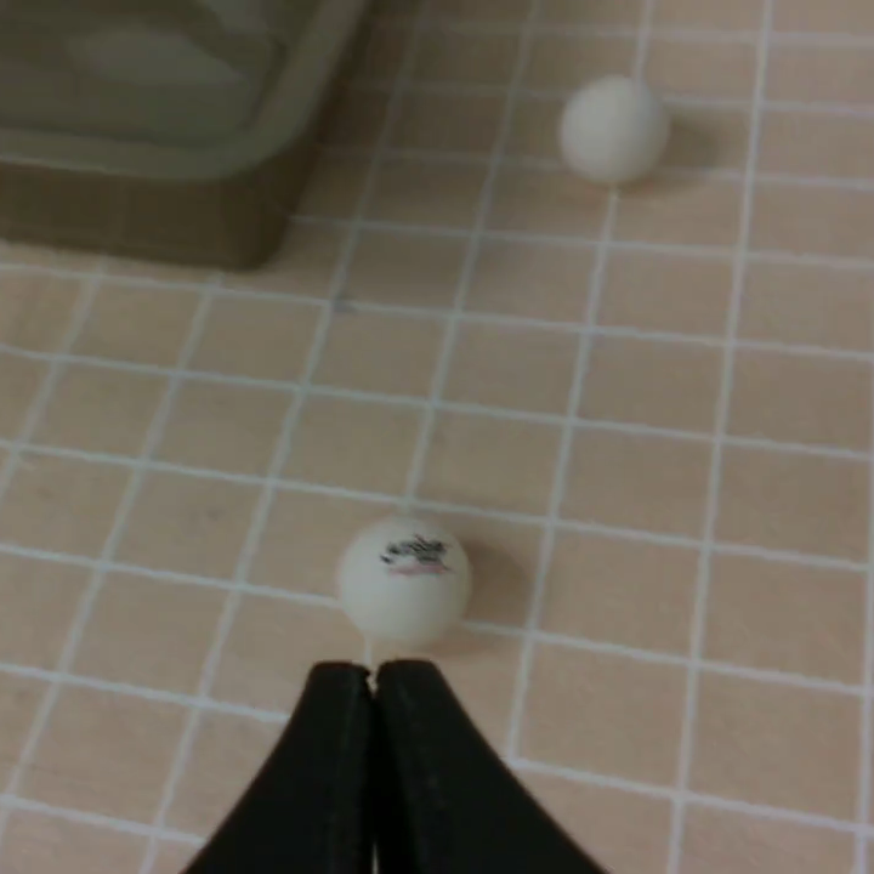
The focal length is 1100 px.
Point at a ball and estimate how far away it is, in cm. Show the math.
Pixel: (402, 562)
Opposite edges: (339, 567), (470, 594)
Apparent span = sqrt((470 - 339)**2 + (594 - 567)**2) = 134 px
Physical span ~ 3.8 cm
Depth = focal length * physical span / apparent span = 1100 * 3.8 / 134 = 31.2 cm
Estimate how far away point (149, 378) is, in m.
0.404
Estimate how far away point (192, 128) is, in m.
0.467
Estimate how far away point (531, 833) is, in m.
0.081
